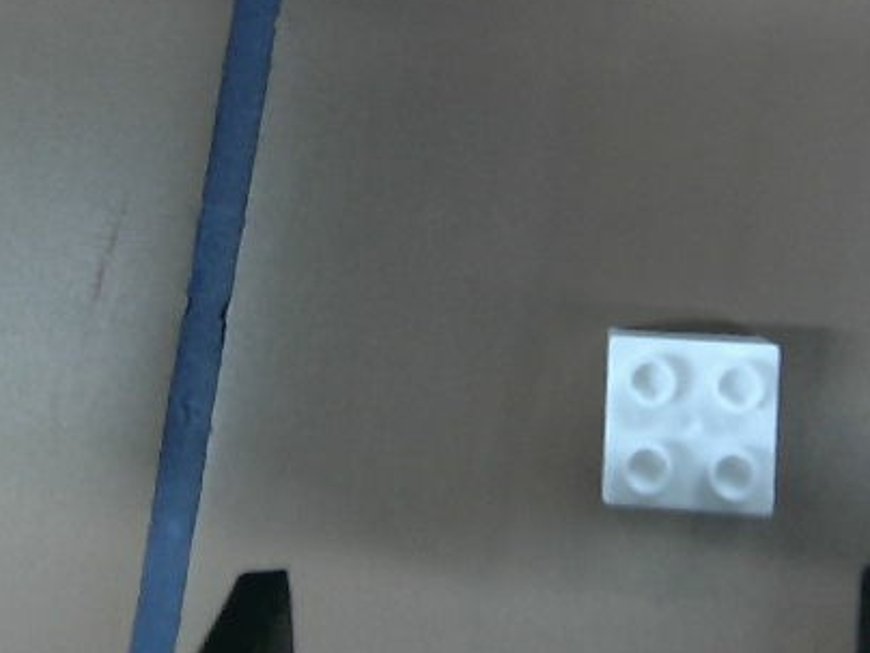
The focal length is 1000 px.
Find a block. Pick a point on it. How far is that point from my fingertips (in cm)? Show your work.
Where the fingertips would meet: at (580, 590), depth ≈ 16.0 cm
Block: at (692, 399), depth ≈ 18.6 cm
Ahead = object depth - fingertip depth = 18.6 - 16.0 = 2.6 cm
Right of the fingertips ≈ 2.3 cm
Down from the fingertips ≈ -2.6 cm
Total distance = √(ahead² + right² + down²) = √(2.6² + 2.3² + (-2.6)²) = 4.3 cm
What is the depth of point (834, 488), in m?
0.203
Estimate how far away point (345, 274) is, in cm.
21.3
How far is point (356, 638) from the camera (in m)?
0.208
